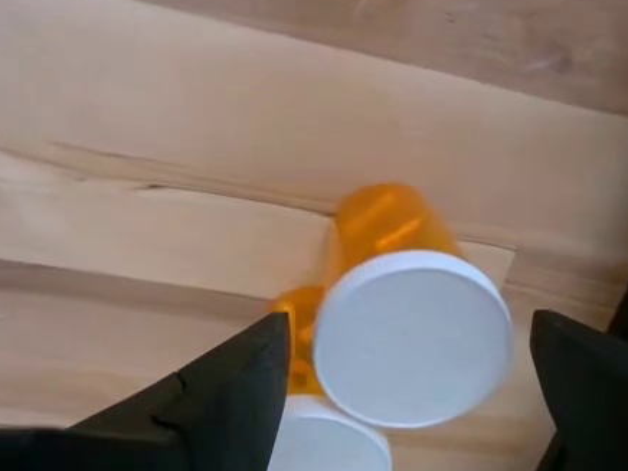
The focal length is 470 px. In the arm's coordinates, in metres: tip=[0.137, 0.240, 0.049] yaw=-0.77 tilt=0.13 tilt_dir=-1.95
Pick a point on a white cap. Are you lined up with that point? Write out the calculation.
White cap: pixel (414, 342)
Where the gripper would land: (420, 329)
Gap right in the picture ≈ -0.003 m
Gap up in the picture ≈ 0.000 m
Picture right, in the arm's axes = (cos(yaw), sin(yaw)) = (cos(-0.77), sin(-0.77)) = (0.718, -0.696)
Picture up, in the arm's axes = (-sin(yaw), cos(yaw)) = (0.696, 0.718)
Move = gap right · picture right + gap up · picture up = -0.003 · (0.718, -0.696) + 0.000 · (0.696, 0.718) = (-0.002, 0.002) m
New position = tip + move = (0.137, 0.240) + (-0.002, 0.002) = (0.135, 0.242) m
Distance to move = √((-0.002)² + 0.002²) = 0.003 m
Lined up (within 0.02 m)? 0.003 < 0.02, so yes
